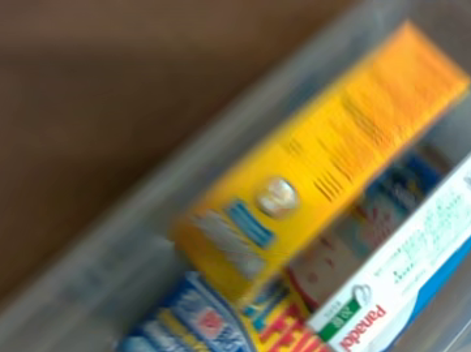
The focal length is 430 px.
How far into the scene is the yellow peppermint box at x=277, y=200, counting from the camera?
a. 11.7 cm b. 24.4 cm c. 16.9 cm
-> c
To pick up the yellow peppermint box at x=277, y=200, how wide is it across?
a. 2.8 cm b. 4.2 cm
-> b
